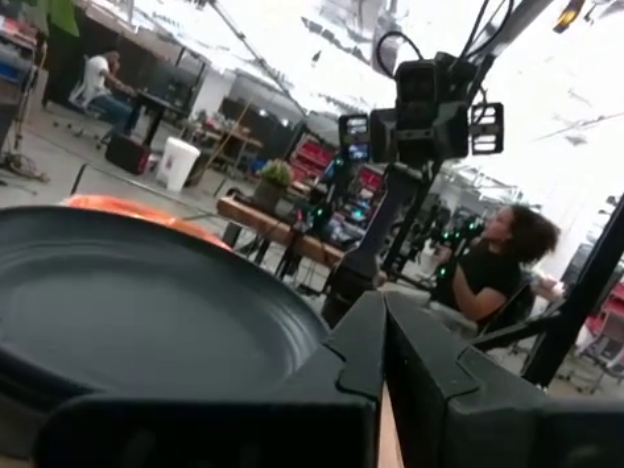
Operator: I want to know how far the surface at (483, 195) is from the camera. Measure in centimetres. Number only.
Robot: 459.9
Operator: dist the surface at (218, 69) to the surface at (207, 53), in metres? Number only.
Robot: 0.229
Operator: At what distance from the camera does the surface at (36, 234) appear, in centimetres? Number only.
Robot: 25.7
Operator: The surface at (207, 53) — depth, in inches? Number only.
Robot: 209.8
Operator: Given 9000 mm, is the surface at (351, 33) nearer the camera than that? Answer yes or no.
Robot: Yes
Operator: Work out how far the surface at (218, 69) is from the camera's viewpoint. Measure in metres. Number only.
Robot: 5.331
